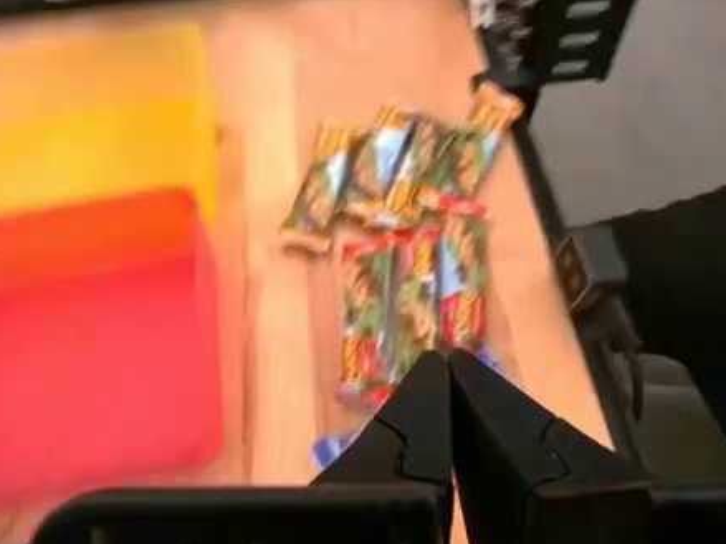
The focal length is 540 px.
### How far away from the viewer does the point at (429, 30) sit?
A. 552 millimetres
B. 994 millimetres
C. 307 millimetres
A

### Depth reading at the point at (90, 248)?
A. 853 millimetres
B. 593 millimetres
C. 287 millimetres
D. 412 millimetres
D

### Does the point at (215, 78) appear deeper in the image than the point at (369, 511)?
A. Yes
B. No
A

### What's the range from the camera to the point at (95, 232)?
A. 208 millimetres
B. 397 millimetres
B

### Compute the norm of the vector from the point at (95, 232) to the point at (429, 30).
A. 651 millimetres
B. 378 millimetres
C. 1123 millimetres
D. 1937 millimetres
B

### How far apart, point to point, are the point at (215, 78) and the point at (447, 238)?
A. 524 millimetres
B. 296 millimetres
B

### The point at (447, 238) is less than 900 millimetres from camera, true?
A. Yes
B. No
A

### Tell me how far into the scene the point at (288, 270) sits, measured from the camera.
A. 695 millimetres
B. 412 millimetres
B

